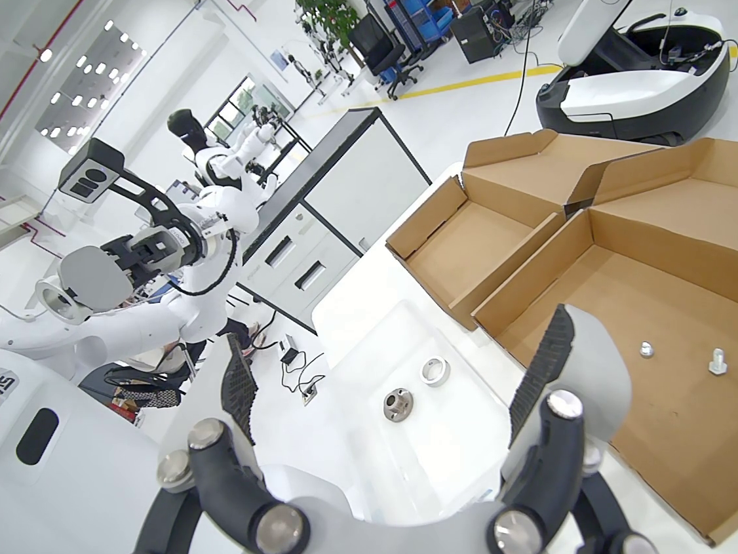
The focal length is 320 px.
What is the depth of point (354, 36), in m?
3.549
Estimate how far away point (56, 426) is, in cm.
30.9
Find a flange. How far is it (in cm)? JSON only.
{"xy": [398, 402], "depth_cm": 50.1}
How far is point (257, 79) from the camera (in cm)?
485.4
